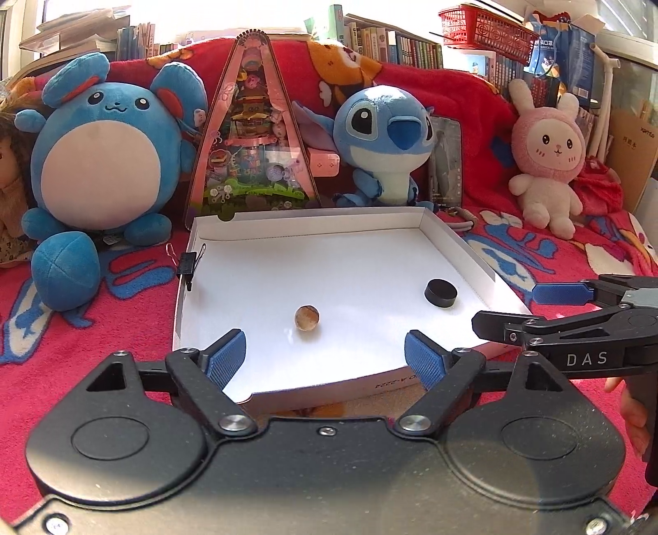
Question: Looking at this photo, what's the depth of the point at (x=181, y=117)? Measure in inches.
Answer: About 12.2 inches.

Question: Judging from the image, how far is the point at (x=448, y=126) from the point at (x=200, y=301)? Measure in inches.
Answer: About 18.5 inches.

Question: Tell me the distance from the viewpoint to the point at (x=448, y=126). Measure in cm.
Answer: About 46.9 centimeters.

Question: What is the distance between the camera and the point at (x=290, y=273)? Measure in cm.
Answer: About 30.7 centimeters.

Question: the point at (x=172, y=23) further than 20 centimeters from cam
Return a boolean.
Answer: True

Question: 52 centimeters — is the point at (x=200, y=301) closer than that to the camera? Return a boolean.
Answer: True

